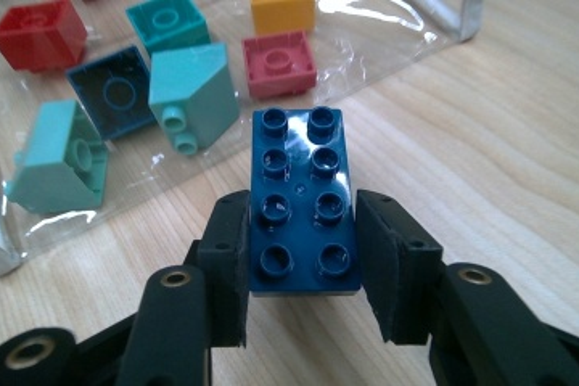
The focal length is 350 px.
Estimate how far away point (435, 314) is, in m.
0.070
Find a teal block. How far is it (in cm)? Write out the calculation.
Location: (57, 185)
Edge pixels: (51, 211), (65, 99)
Size in the image = sqrt((65 - 51)^2 + (211 - 99)^2) = 113 px
Physical size ≈ 4.5 cm
Depth = focal length * physical size / size in the image = 350 * 4.5 / 113 = 13.9 cm
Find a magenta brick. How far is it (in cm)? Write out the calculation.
Location: (277, 53)
Edge pixels: (247, 69), (312, 59)
Size in the image = sqrt((312 - 247)^2 + (69 - 59)^2) = 66 px
Physical size ≈ 3.1 cm
Depth = focal length * physical size / size in the image = 350 * 3.1 / 66 = 16.4 cm
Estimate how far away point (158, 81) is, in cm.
13.8
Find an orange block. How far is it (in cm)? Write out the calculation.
Location: (291, 16)
Edge pixels: (253, 17), (314, 17)
Size in the image = 314 - 253 = 61 px
Physical size ≈ 3.0 cm
Depth = focal length * physical size / size in the image = 350 * 3.0 / 61 = 17.2 cm
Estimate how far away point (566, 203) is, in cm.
13.6
